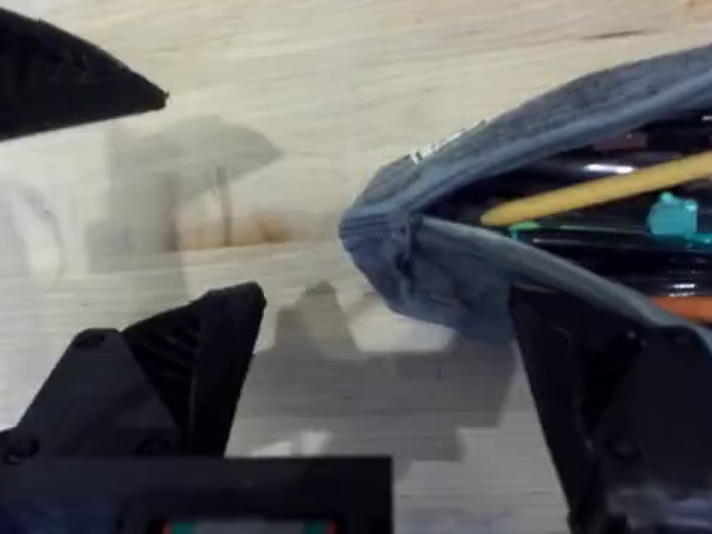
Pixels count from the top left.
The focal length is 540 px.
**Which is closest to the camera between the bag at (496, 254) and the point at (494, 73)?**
bag at (496, 254)

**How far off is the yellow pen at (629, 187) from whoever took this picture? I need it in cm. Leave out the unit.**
21.7

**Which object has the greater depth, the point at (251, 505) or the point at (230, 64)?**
point at (230, 64)

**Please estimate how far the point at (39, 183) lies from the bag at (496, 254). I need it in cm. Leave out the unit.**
28.1

